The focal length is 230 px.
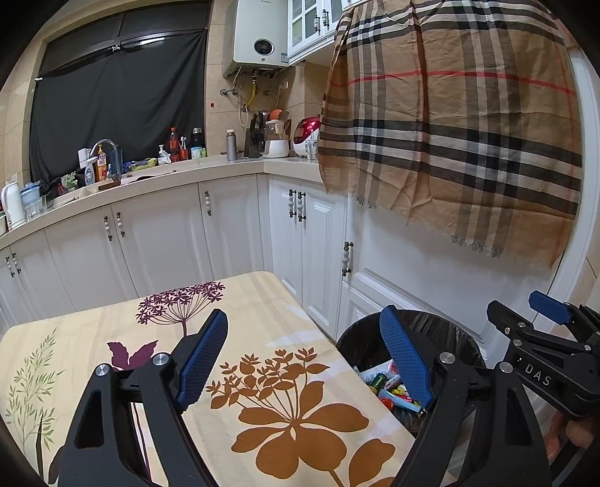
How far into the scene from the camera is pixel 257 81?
4.244 feet

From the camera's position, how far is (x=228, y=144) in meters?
1.348

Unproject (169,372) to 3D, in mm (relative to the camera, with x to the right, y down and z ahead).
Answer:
(-49, 44, 65)

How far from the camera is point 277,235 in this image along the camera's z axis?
118.2 centimetres

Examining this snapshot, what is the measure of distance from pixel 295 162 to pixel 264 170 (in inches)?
11.74

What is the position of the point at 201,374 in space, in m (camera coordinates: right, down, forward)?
(-0.041, 0.050, 0.077)

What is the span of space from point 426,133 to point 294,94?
1.281 meters

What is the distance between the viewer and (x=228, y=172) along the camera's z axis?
990 millimetres

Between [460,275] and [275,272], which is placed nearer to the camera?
[460,275]

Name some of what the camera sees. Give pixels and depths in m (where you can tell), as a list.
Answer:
- bin (443, 330): 0.385 m
- plaid cloth (450, 124): 0.295 m
- flowered tablecloth (150, 330): 0.280 m
- counter (210, 165)

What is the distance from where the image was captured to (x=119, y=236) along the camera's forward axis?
806 millimetres

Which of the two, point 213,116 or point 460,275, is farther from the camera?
point 213,116

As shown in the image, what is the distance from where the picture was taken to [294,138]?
3.666 ft

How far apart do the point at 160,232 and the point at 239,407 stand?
979mm

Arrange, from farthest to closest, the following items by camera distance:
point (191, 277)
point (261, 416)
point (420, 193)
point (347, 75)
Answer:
point (191, 277)
point (347, 75)
point (420, 193)
point (261, 416)

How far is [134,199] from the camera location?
0.801 meters

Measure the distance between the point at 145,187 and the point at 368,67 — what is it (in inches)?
37.07

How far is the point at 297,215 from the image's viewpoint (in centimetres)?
94.0
